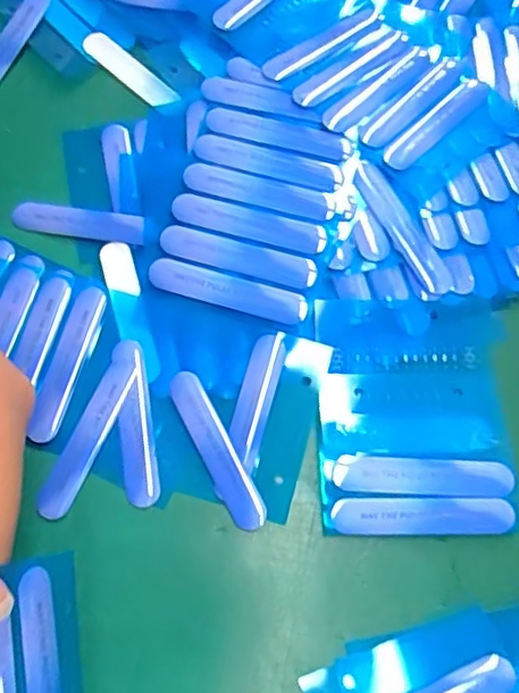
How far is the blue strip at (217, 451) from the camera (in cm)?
19.9
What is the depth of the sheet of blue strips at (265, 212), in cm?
22.3
